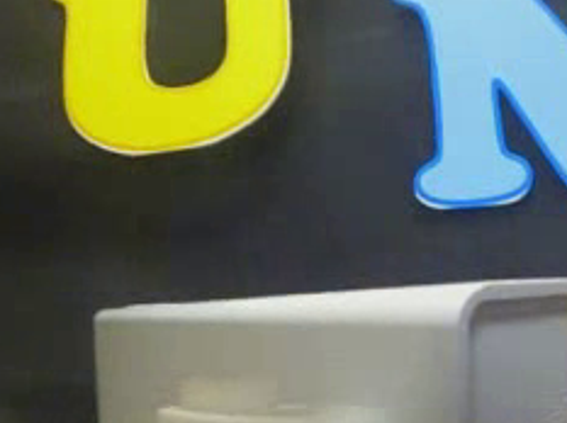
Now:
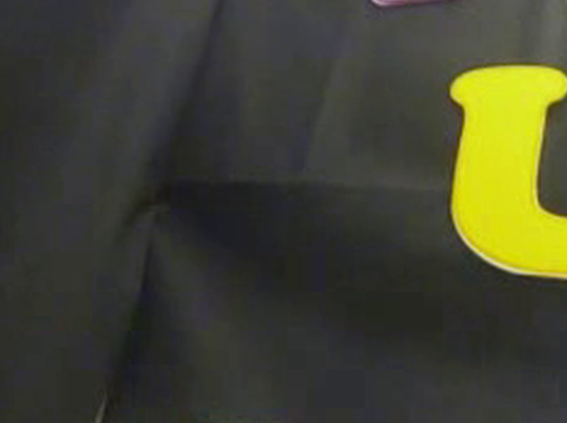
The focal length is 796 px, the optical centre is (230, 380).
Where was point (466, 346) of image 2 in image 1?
[113, 244]
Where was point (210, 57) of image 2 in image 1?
out of view
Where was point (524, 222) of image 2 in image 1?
[139, 101]
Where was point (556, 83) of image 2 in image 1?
out of view
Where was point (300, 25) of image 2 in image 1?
out of view
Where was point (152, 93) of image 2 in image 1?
out of view
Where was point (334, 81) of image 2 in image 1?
out of view
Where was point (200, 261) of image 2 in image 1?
out of view
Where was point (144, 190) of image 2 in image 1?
out of view
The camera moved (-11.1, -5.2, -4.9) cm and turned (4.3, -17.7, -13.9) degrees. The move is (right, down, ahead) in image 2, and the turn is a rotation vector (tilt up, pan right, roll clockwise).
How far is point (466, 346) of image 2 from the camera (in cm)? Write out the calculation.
Same point in image 1: (113, 244)
Lens distortion: too large to triangulate
Depth by eye ≈ 87.9 cm
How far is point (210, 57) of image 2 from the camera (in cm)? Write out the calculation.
Same point in image 1: out of view, so can't triangulate
Depth by eye ≈ 121.4 cm
